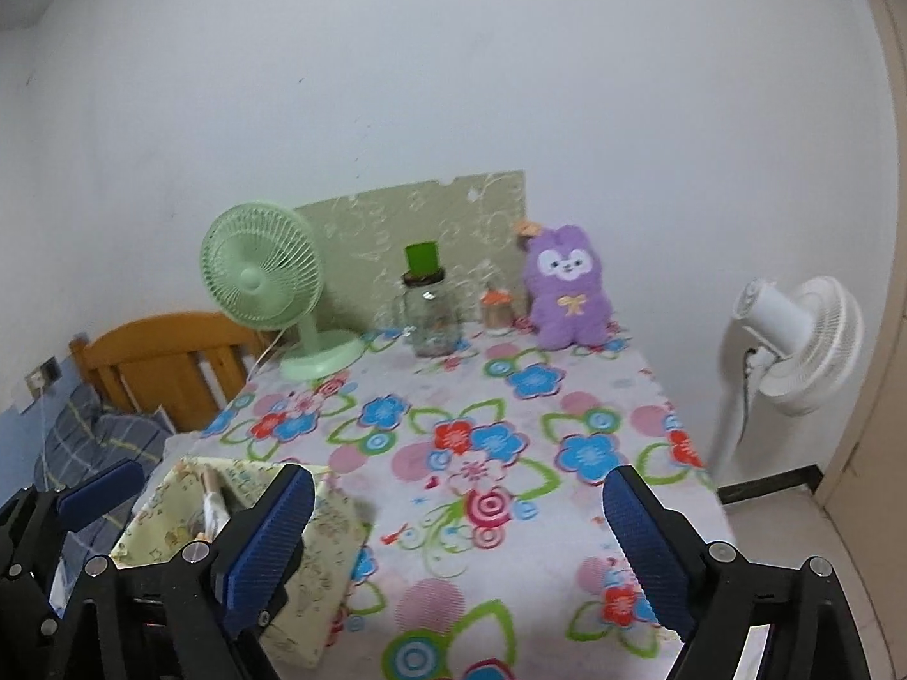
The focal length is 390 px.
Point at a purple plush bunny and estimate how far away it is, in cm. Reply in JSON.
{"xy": [566, 289], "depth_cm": 61.1}
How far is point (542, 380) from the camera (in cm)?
55.8
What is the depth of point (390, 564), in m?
0.326
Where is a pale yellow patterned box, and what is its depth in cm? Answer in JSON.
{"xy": [314, 583], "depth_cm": 24.9}
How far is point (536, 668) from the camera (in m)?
0.221
